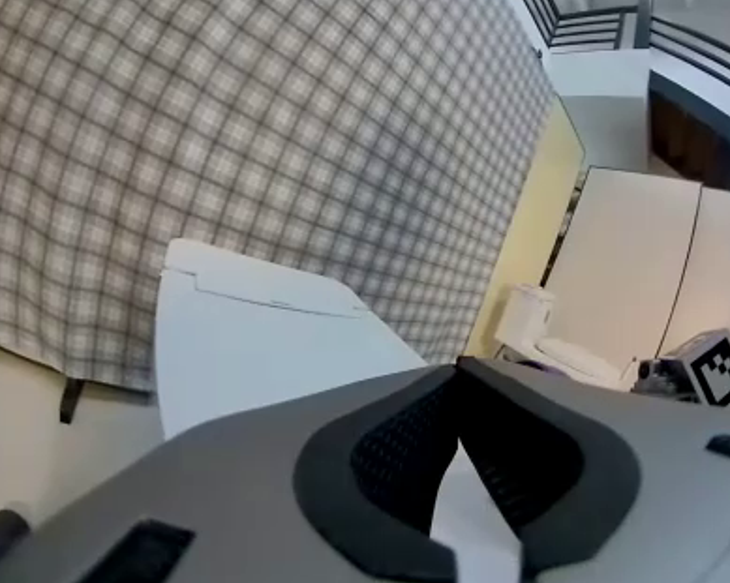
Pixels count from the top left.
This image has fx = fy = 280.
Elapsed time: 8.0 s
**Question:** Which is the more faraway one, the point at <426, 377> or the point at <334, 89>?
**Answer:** the point at <334, 89>

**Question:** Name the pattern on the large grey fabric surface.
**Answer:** Plaid checks

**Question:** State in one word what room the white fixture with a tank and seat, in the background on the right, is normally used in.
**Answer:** Bathroom

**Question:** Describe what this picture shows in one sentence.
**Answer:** A tilted wrist-camera view shows a gripper in the foreground, a white box-like object with a lid, a large plaid fabric surface, and a white toilet near pale panels in the background.

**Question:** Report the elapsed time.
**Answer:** 8.0 s

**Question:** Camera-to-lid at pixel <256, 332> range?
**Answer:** approximately 38.4 cm

